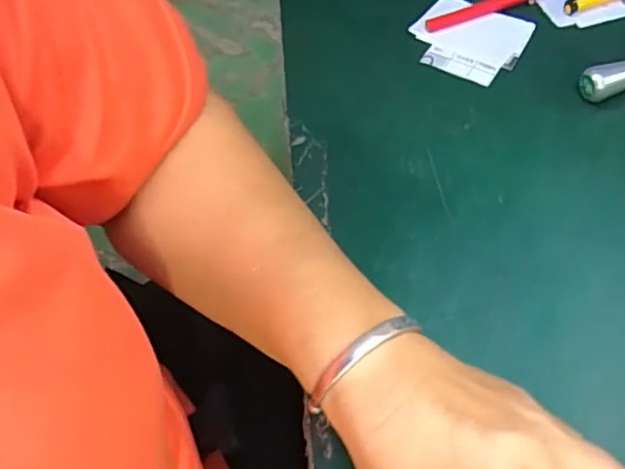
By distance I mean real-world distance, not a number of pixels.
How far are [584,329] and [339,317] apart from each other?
0.155m

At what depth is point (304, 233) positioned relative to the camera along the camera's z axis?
0.889 feet

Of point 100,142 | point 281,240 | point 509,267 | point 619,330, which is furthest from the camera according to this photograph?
point 509,267

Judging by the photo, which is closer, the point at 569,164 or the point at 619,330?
the point at 619,330

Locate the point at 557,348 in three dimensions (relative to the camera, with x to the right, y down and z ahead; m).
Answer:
(0.132, 0.061, 0.303)

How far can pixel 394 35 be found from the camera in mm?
453

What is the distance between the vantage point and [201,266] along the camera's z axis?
0.903 ft

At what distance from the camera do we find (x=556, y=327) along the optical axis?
1.016 ft

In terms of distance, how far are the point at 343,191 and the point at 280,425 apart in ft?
0.743

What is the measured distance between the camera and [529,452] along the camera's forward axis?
20.1 cm

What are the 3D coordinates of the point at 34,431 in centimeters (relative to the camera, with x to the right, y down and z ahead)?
(-7.7, 5.6, 18.4)

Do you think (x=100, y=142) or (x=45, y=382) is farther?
(x=100, y=142)

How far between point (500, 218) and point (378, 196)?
75 mm

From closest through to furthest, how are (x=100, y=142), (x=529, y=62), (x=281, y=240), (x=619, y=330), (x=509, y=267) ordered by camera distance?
(x=100, y=142) → (x=281, y=240) → (x=619, y=330) → (x=509, y=267) → (x=529, y=62)

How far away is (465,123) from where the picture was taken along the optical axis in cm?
38.7

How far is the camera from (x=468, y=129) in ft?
1.263

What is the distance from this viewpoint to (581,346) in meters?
0.300

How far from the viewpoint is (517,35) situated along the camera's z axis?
1.402 ft

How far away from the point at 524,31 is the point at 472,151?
0.420 feet

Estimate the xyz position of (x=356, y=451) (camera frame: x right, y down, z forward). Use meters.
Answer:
(0.017, 0.080, 0.219)

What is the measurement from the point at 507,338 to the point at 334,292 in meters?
0.121

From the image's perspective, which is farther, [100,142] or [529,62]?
[529,62]

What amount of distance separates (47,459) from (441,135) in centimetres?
28.6
